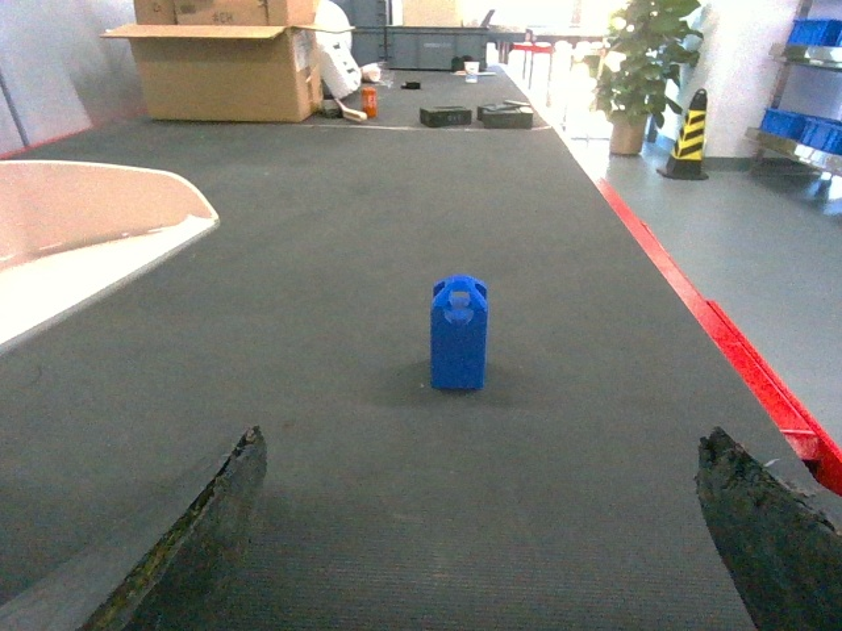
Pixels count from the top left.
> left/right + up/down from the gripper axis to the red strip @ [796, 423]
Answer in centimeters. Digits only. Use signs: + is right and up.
28.8, -21.6
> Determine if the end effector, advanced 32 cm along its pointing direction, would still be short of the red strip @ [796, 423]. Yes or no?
No
